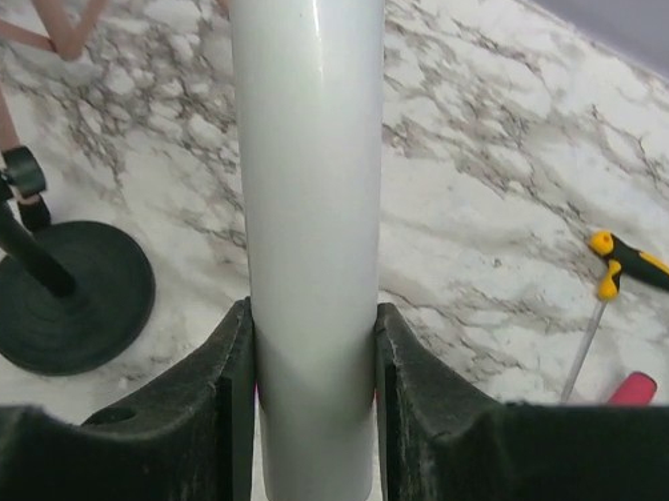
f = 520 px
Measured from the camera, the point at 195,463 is 7.7 cm away.
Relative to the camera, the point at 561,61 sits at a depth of 51.6 cm.
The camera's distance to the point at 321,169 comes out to 10.9 cm.
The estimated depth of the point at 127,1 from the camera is 50.3 cm.
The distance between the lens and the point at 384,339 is 11.4 cm.
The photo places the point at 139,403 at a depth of 8.1 cm.
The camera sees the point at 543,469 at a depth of 3.4 cm.
